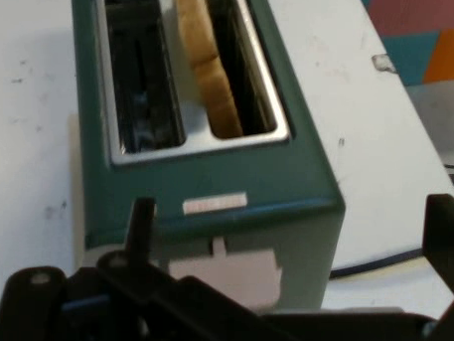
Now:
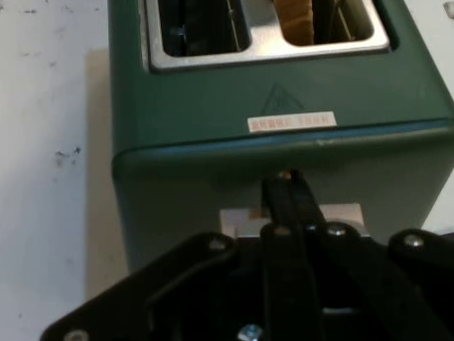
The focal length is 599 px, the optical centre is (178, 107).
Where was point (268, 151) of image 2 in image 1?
[198, 227]
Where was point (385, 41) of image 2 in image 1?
[286, 133]
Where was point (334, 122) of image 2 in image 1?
[245, 203]
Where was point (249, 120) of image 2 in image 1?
[184, 204]
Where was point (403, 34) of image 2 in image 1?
[300, 126]
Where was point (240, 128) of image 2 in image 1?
[178, 211]
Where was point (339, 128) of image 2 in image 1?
[248, 207]
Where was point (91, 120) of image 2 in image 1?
[74, 178]
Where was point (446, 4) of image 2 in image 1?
[374, 57]
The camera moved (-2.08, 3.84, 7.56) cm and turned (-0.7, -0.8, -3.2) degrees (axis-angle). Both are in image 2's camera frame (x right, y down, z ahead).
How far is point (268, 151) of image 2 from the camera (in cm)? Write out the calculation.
Same point in image 1: (198, 227)
Lens distortion: small
Corrected for the turn = (198, 227) rotated by (0.7, 0.8, 3.2) degrees = (200, 221)
Disparity in y = 221 - 151 = 70 px
Pixels from centre = 221 - 107 = 114 px
Depth = (focal length * move down - pixels from centre * move ahead) / disparity = (599 * 3.84 - 114 * 7.56) / 70 = (2300.16 - 861.84) / 70 = 1438.32 / 70 = 20.5 cm
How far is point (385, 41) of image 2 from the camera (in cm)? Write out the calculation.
Same point in image 1: (286, 133)
Lens distortion: small
Corrected for the turn = (286, 133) rotated by (0.7, 0.8, 3.2) degrees = (293, 132)
Disparity in x = 293 - 385 = -92 px
Pixels from centre = 293 - 178 = 115 px
Depth = (focal length * move right - pixels from centre * move ahead) / disparity = (599 * (-2.08) - 115 * 7.56) / (-92) = (-1245.92 - 869.4) / (-92) = -2115.32 / (-92) = 23.0 cm
